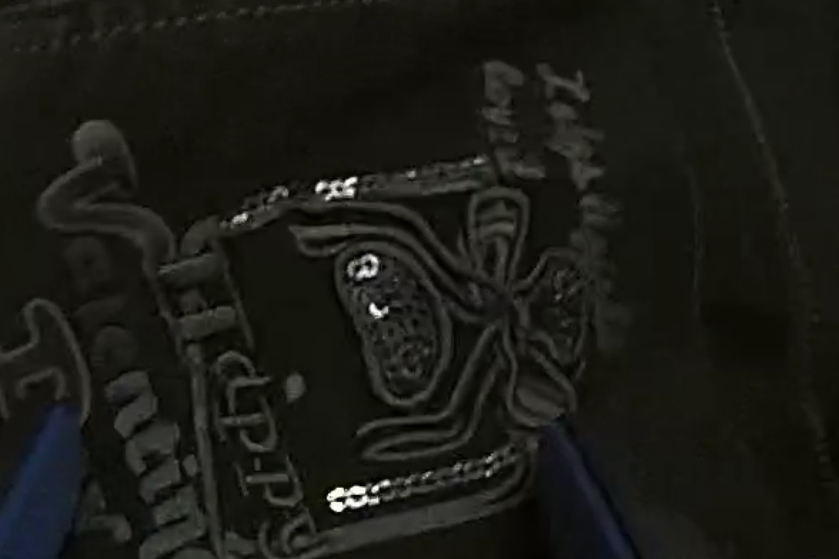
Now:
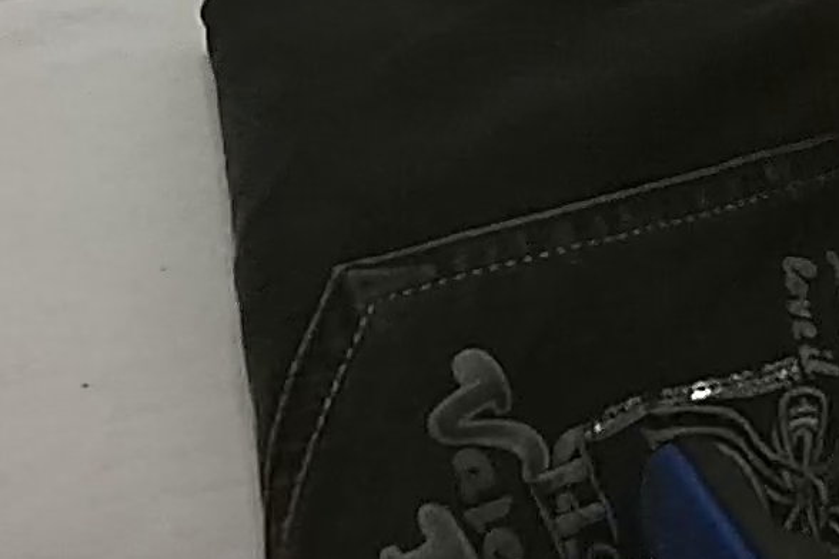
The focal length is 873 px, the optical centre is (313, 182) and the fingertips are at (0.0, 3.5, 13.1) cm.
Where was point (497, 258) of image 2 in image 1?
[143, 17]
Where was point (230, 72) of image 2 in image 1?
out of view
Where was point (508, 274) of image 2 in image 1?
[154, 38]
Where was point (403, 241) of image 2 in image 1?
out of view
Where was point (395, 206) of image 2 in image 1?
out of view
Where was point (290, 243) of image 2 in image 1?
out of view
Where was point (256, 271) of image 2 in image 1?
out of view
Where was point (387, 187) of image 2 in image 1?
out of view
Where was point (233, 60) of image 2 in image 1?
out of view
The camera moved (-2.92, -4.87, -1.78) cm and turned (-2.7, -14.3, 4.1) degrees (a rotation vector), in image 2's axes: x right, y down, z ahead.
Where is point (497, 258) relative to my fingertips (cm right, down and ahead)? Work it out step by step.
Match in image 1: (143, 17)
Lens distortion: small
Corrected for the turn = (143, 17) rotated by (2.7, 14.3, -4.1) degrees = (350, -18)
Shift in y = -18 - 258 = -276 px
Pixels from centre = -18 - 182 = -200 px
Depth = (focal length · move down - pixels from centre · move ahead) / shift = (873 · (-4.87) - (-200) · (-1.78)) / (-276) = (-4251.51 - 356) / (-276) = -4607.51 / (-276) = 16.7 cm
Right of the camera = (x - centre x) · depth / focal length = (497 - 313) · 16.7 / 873 = 3.5 cm
Down from the camera = (y - centre y) · depth / focal length = (258 - 182) · 16.7 / 873 = 1.5 cm
From the fingertips = (right, down, depth) - fingertips = (3.5, 1.5, 16.7) - (0.0, 3.5, 13.1) = (3.5, -2.0, 3.6) cm
Between the fingers? no
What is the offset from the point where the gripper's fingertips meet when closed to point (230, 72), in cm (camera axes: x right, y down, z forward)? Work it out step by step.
Match in image 1: out of view, so can't triangulate
Estimated depth ≈ 20.9 cm
Right of the camera = (x - centre x) · depth / focal length = (230 - 313) · 20.9 / 873 = -2.0 cm
Down from the camera = (y - centre y) · depth / focal length = (72 - 182) · 20.9 / 873 = -2.6 cm
From the fingertips = (right, down, depth) - fingertips = (-2.0, -2.6, 20.9) - (0.0, 3.5, 13.1) = (-2.0, -6.1, 7.8) cm
Between the fingers? no
